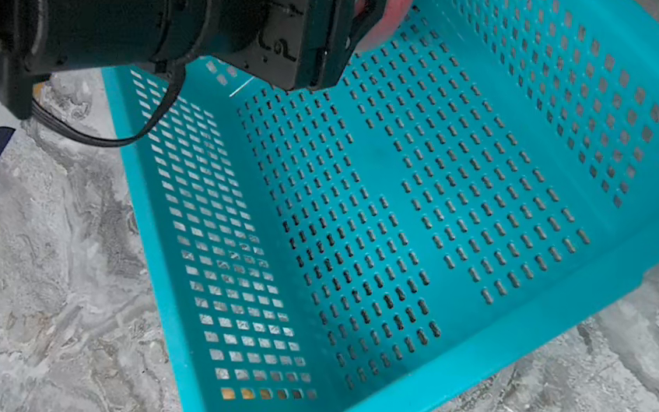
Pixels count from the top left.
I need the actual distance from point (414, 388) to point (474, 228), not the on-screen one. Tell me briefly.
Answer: ~143mm
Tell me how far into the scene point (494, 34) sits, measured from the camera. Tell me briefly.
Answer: 339mm from the camera.
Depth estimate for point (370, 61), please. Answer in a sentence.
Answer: That's 414mm.
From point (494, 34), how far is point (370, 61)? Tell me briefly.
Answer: approx 104mm
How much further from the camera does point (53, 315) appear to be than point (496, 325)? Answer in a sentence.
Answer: The gap is 277mm.
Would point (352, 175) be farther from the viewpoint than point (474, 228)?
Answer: Yes
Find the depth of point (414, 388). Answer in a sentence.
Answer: The depth is 203mm.
